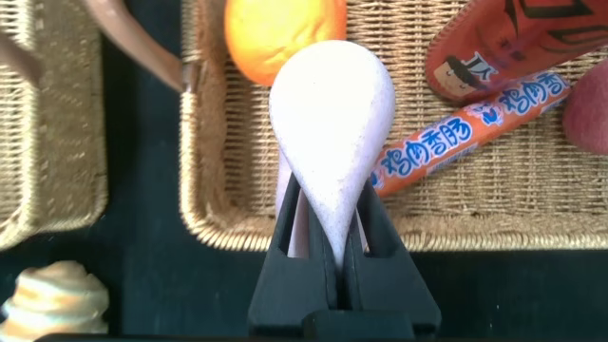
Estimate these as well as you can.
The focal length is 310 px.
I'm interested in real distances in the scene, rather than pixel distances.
* **distance from the spot at pixel <381, 164> to the spot at pixel <571, 221>:** 139mm
* **farther from viewpoint the spot at pixel <563, 167> vs the spot at pixel <240, 237>:** The spot at pixel <563, 167>
* **the spot at pixel <204, 228> camera distance:** 168mm
* **the spot at pixel <381, 164> depth estimate:** 201mm
* **the spot at pixel <571, 221> observed depth:** 210mm
